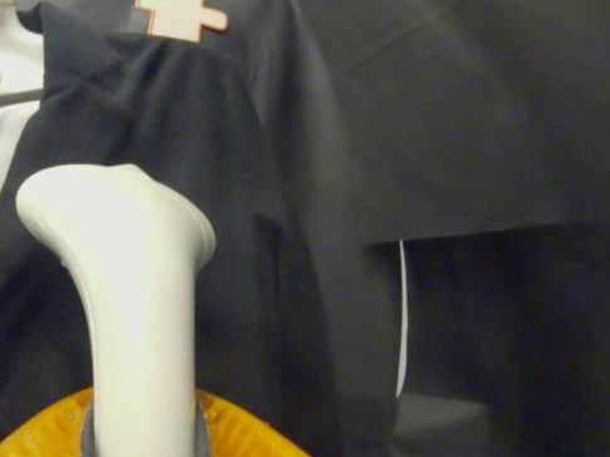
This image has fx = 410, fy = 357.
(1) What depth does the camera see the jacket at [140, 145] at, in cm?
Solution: 22.0 cm.
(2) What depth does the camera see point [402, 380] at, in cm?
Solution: 82.6 cm.
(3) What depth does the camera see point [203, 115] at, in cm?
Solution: 24.7 cm.
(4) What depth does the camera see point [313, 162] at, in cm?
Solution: 83.4 cm.
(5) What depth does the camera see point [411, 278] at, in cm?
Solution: 80.0 cm.
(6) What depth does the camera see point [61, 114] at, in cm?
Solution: 19.2 cm.
